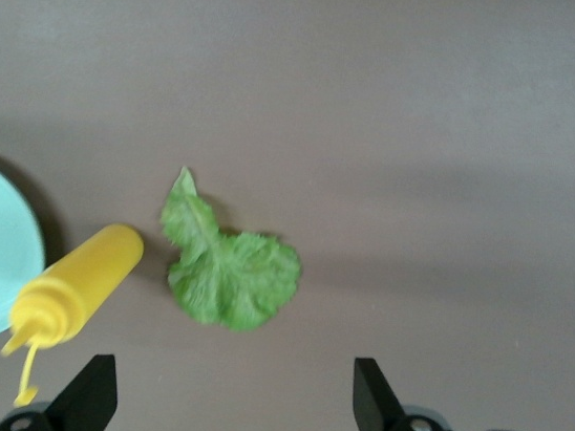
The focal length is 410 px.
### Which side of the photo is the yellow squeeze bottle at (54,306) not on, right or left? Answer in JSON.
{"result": "right"}

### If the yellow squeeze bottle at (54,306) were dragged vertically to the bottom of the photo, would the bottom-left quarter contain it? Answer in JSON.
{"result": "yes"}

